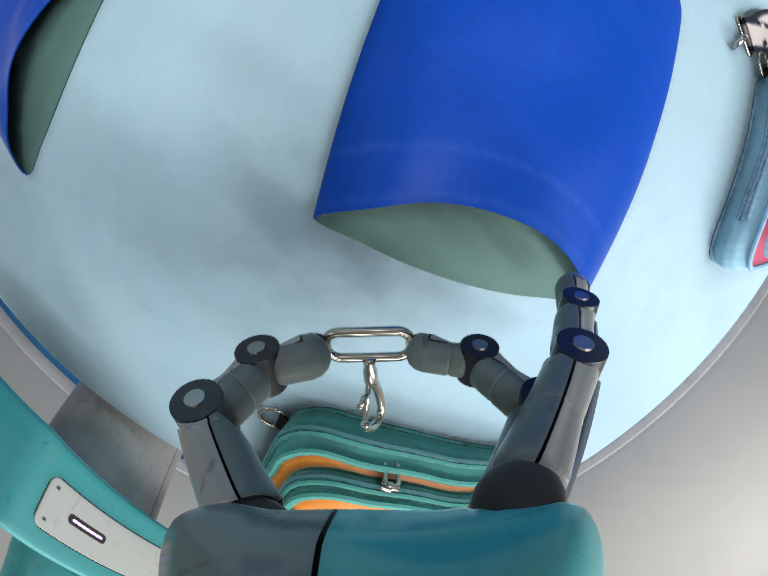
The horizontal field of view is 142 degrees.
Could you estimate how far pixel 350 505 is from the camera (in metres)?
0.151

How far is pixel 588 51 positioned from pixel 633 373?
0.241 meters

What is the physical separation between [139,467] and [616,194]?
438 mm

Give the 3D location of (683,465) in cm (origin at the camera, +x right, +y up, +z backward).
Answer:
(194.6, -115.3, -109.2)

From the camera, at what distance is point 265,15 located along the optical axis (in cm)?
8.6

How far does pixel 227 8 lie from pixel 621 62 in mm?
175

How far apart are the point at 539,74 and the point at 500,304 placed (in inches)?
4.48

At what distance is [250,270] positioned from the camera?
0.473 feet

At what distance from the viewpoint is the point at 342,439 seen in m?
0.170

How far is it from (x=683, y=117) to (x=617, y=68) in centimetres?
7.2

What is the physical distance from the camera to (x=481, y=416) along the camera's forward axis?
20.5 cm

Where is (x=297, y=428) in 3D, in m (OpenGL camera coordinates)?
(-0.053, -0.086, -0.172)

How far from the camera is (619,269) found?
0.486ft

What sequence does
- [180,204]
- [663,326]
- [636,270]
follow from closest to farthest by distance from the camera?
1. [180,204]
2. [636,270]
3. [663,326]

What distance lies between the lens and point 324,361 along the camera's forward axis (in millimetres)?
101

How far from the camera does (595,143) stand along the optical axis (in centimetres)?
9.9

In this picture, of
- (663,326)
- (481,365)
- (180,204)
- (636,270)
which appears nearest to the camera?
(481,365)

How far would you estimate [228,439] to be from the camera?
63mm

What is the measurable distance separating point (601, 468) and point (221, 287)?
259.2 centimetres

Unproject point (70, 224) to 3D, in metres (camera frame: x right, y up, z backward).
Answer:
(-0.200, 0.041, -0.123)

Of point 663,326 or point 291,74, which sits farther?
point 663,326

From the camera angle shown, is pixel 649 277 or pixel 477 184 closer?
pixel 477 184

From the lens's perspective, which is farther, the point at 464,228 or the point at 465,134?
the point at 464,228
